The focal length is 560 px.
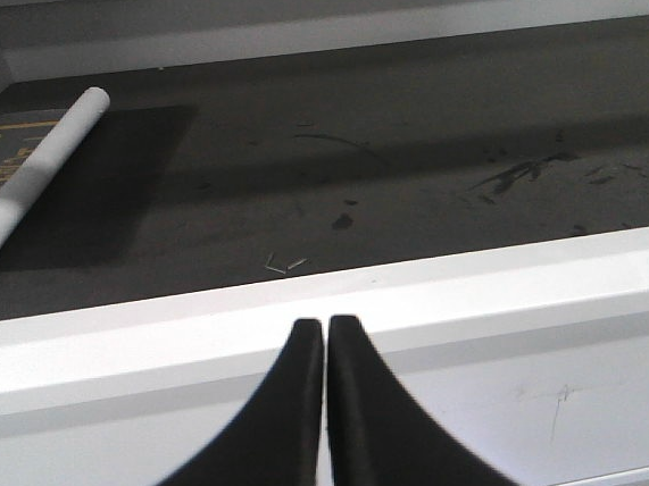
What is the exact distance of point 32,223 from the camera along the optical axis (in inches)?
21.21

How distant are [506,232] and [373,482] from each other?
42.7 centimetres

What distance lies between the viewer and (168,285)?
0.437 m

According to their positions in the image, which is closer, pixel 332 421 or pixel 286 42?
pixel 332 421

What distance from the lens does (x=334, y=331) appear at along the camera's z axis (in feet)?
0.373

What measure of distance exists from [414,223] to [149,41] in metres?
0.721

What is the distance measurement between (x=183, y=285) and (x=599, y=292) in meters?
0.295

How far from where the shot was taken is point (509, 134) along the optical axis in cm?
63.4

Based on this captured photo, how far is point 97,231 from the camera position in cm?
51.7

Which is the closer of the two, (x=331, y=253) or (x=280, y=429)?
(x=280, y=429)

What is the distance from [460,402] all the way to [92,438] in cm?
25.4

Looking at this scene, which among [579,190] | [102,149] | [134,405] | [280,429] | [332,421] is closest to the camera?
[280,429]

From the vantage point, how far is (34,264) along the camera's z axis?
0.475 meters

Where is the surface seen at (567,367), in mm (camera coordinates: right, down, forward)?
(175, 89, 414)

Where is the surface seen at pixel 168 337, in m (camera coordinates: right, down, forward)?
(-0.098, 0.060, 0.360)

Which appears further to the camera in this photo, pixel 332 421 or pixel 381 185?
pixel 381 185

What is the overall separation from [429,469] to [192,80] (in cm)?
94.6

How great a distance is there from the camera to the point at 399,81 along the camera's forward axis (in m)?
0.840

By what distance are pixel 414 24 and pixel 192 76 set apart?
0.419m

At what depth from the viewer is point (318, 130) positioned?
2.268 ft

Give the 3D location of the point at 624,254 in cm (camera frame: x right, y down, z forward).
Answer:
(20.9, 0.8, 39.8)

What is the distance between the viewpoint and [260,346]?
1.159ft

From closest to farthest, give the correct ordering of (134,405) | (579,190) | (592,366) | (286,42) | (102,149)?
(134,405) < (592,366) < (579,190) < (102,149) < (286,42)
